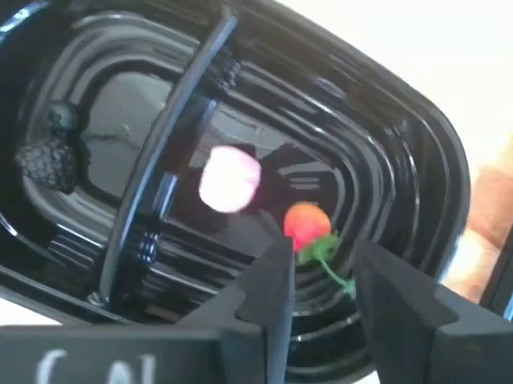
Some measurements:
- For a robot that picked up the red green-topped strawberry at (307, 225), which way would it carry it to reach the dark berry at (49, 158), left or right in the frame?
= left
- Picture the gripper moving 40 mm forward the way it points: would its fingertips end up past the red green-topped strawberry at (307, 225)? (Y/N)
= N
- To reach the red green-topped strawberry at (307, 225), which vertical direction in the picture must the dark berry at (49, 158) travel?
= down
